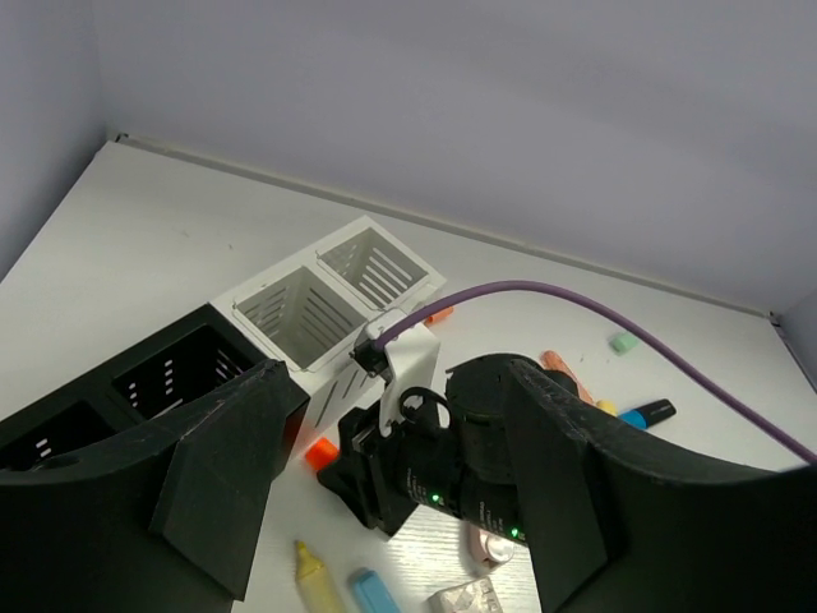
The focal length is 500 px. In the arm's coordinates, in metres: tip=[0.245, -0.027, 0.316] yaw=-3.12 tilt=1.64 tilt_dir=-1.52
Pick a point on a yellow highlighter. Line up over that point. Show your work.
Yellow highlighter: pixel (315, 586)
Where the gripper would land: (269, 610)
Gap right in the image ≈ 0.030 m
Gap up in the image ≈ 0.015 m
Image right, in the arm's axes = (cos(yaw), sin(yaw)) = (cos(-3.12), sin(-3.12)) = (-1.000, -0.022)
Image up, in the arm's axes = (-sin(yaw), cos(yaw)) = (0.022, -1.000)
Move = gap right × image right + gap up × image up = 0.030 × (-1.000, -0.022) + 0.015 × (0.022, -1.000) = (-0.030, -0.016) m
Target = tip + move = (0.245, -0.027) + (-0.030, -0.016) = (0.215, -0.043) m
Distance to move = √((-0.030)² + (-0.016)²) = 0.034 m
Lined up before moving (within 0.02 m)? 0.034 ≥ 0.02, so no
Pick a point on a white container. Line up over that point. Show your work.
White container: pixel (301, 312)
Where the gripper would land: (269, 610)
Gap right in the image ≈ -0.022 m (as if seen from straight overhead; perspective puts the point's pixel right of the landing spot)
Gap up in the image ≈ 0.223 m
Image right, in the arm's axes = (cos(yaw), sin(yaw)) = (cos(-3.12), sin(-3.12)) = (-1.000, -0.022)
Image up, in the arm's axes = (-sin(yaw), cos(yaw)) = (0.022, -1.000)
Move = gap right × image right + gap up × image up = -0.022 × (-1.000, -0.022) + 0.223 × (0.022, -1.000) = (0.027, -0.223) m
Target = tip + move = (0.245, -0.027) + (0.027, -0.223) = (0.272, -0.250) m
Distance to move = √(0.027² + (-0.223)²) = 0.225 m
Lined up before moving (within 0.02 m)? 0.225 ≥ 0.02, so no
